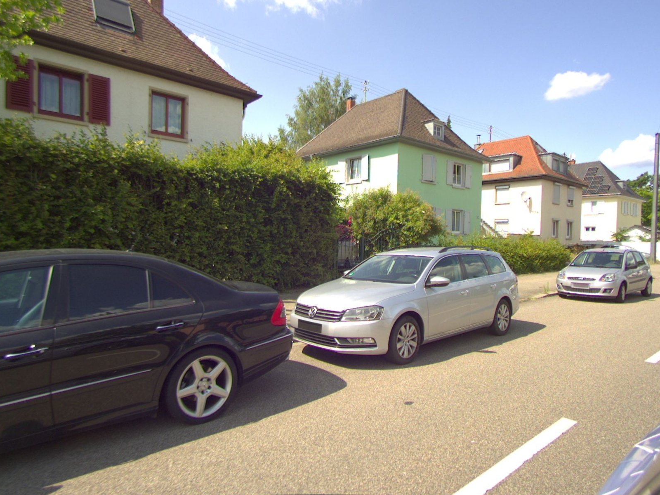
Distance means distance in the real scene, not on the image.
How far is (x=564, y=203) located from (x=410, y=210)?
29399 millimetres

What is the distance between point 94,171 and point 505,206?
35.9 metres

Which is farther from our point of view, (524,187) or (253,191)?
(524,187)

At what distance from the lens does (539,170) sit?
34850 millimetres

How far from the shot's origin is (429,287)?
18.7 ft

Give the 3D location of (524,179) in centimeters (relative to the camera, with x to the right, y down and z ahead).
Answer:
(1684, -568, 3598)

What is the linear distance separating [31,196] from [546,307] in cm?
1127

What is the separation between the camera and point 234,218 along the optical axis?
390 inches

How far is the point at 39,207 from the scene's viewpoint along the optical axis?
7.23 meters

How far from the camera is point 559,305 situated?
10597mm

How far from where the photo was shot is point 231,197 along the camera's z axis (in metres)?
10.00

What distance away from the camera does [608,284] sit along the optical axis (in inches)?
447

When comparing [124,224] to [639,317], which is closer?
[124,224]

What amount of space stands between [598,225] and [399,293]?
174 ft

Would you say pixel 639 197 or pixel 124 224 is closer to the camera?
pixel 124 224

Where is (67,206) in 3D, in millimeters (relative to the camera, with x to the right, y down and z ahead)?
(-4981, -759, 7615)

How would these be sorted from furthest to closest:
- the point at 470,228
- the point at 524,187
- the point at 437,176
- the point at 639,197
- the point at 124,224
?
the point at 639,197 > the point at 524,187 > the point at 470,228 > the point at 437,176 > the point at 124,224

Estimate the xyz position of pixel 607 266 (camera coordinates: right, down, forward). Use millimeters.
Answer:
(7887, 517, 11873)

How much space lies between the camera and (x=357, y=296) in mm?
5192

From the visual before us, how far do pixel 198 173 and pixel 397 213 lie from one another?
26.3 feet

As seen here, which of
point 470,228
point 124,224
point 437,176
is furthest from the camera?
point 470,228

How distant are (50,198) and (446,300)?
719 cm

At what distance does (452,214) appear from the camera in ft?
85.6
